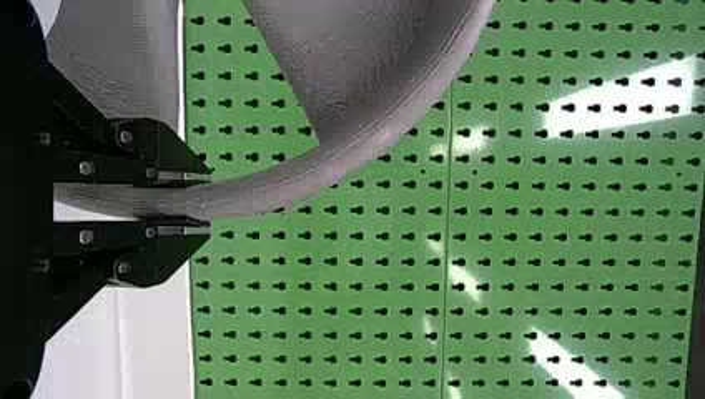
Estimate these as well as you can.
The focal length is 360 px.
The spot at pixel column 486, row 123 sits 0.68 m from the camera.
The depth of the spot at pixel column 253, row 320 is 0.70 m.
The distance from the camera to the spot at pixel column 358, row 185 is 0.69 m.
